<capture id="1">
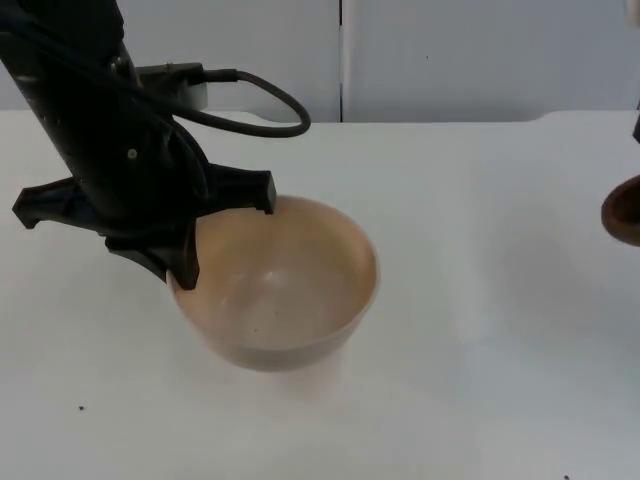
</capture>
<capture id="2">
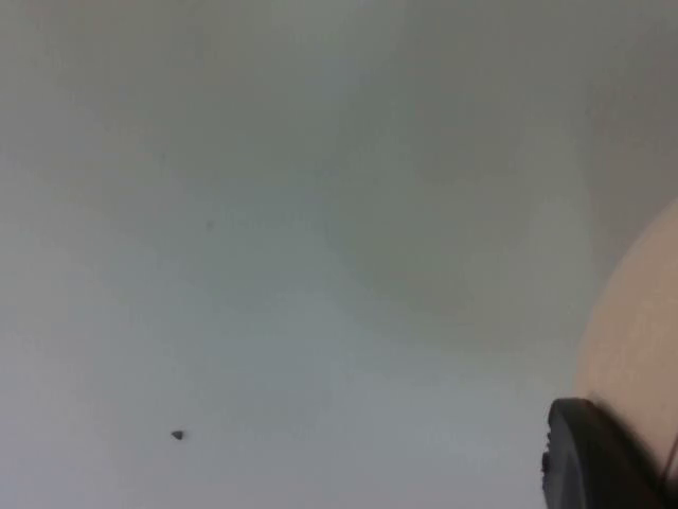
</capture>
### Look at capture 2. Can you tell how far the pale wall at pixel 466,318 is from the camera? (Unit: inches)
8.8

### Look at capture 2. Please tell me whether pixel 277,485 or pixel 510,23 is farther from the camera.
pixel 277,485

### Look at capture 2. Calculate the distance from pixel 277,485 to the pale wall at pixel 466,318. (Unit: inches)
3.5

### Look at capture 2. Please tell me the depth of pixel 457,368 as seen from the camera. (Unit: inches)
9.0

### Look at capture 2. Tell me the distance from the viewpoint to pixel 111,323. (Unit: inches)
8.4

